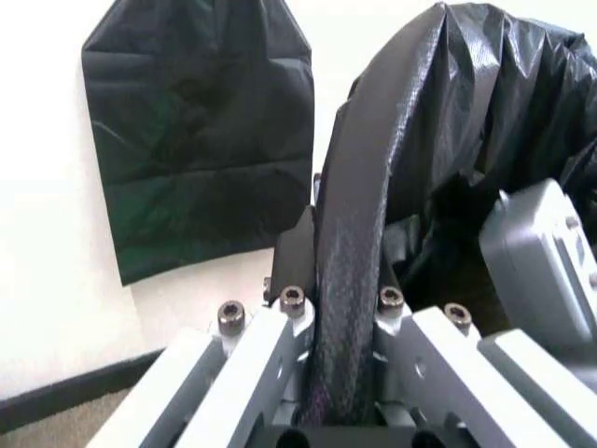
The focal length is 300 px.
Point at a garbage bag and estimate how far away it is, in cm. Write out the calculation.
Pixel: (200, 84)
Endpoints: (96, 146), (313, 108)
Size in the image = sqrt((313 - 96)^2 + (146 - 108)^2) = 220 px
Real size ≈ 30.3 cm
Depth = focal length * real size / size in the image = 300 * 30.3 / 220 = 41.3 cm
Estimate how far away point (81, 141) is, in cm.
38.0
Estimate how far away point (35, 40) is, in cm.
32.6
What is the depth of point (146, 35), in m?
0.354
